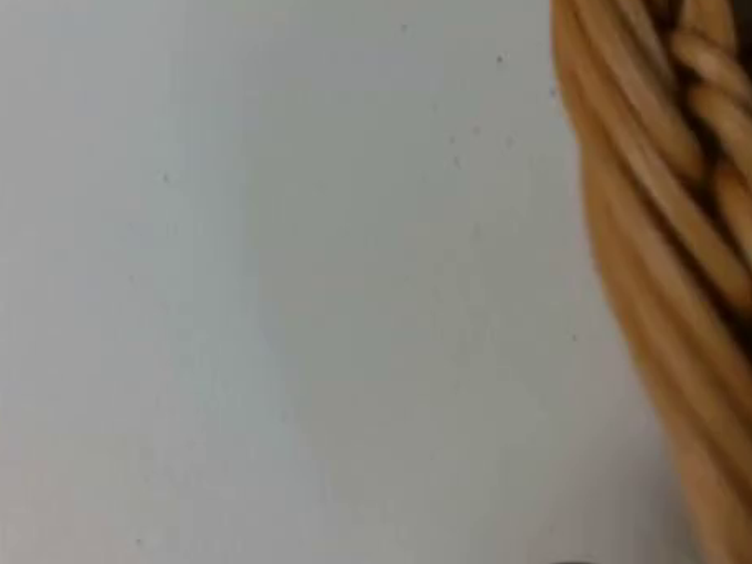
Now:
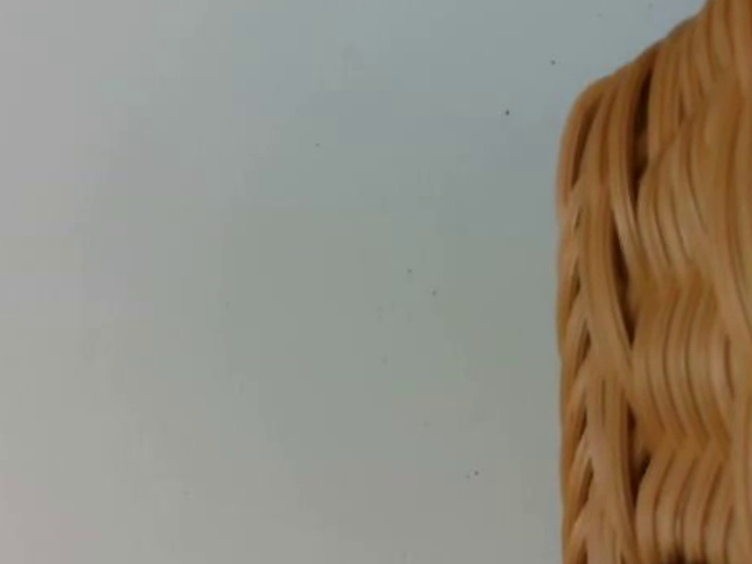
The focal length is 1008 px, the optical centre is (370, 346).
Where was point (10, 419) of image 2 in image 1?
out of view
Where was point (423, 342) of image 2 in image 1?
[531, 191]
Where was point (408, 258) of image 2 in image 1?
[479, 38]
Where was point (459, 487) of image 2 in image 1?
[639, 447]
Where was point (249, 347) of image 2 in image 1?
[211, 254]
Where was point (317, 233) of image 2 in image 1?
[302, 21]
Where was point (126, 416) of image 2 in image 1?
[3, 418]
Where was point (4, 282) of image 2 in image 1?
out of view
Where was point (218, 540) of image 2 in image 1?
out of view
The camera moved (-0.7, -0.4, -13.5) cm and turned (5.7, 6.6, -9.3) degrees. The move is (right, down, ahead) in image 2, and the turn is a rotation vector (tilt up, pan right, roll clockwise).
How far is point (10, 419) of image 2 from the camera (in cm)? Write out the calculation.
In image 1: out of view, so can't triangulate
Depth by eye: about 27.0 cm
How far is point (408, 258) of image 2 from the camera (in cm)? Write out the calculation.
In image 1: (479, 38)
Lens distortion: small
Without the rotation = (479, 38) rotated by (-5.7, -6.6, 9.3) degrees = (400, 158)
Disparity in y = 158 - 258 = -100 px
Pixels from centre = 158 - 346 = -188 px
Depth = (focal length * move down - pixels from centre * move ahead) / disparity = (1008 * (-0.4) - (-188) * (-13.5)) / (-100) = (-403.2 - 2538) / (-100) = -2941.2 / (-100) = 29.4 cm
